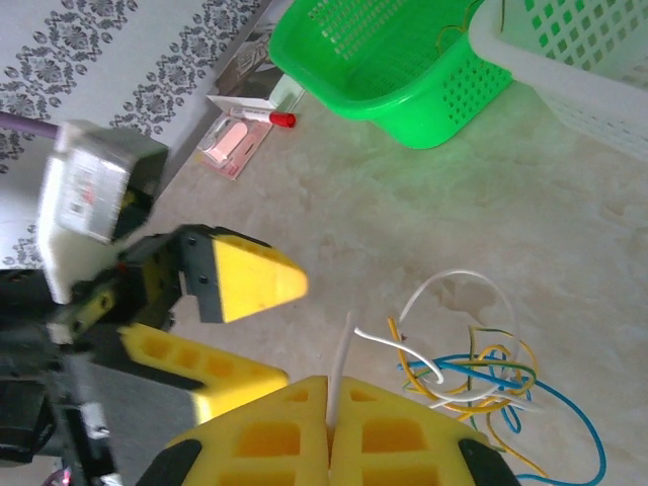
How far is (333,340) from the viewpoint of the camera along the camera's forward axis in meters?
0.328

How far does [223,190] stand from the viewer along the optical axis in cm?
53.3

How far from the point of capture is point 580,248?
0.255m

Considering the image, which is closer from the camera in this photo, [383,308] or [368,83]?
[383,308]

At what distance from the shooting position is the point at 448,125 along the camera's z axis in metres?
0.333

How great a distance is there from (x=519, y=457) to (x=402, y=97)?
0.763 feet

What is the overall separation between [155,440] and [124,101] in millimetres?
616

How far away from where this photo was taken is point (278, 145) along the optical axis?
507 millimetres

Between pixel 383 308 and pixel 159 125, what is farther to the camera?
pixel 159 125

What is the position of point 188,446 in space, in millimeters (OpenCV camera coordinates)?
(-21, 31, 62)

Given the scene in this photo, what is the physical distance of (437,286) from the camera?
299 mm

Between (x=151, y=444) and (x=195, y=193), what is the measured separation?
1.562 feet

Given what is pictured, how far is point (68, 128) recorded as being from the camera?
5.97 inches

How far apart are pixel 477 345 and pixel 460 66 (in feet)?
0.650

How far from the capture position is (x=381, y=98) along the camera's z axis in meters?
0.281

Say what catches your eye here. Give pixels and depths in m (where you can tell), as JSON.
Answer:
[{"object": "counter", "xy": [405, 203], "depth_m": 0.351}, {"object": "white cable", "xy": [341, 354]}]

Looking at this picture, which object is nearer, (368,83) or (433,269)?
(433,269)

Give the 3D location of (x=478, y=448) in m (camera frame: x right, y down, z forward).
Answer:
(0.024, 0.031, 0.061)
